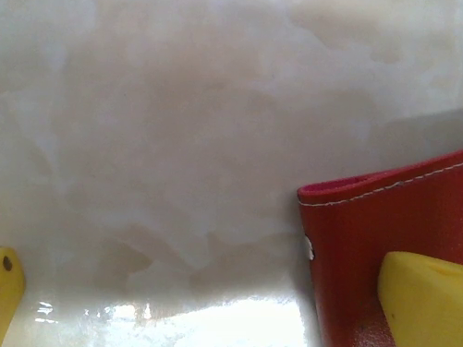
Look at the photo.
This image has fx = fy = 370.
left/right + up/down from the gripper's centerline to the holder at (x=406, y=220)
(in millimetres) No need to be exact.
Right: 54 millimeters; up: 10 millimeters
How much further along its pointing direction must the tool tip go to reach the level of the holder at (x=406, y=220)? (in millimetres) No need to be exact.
About 6 millimeters
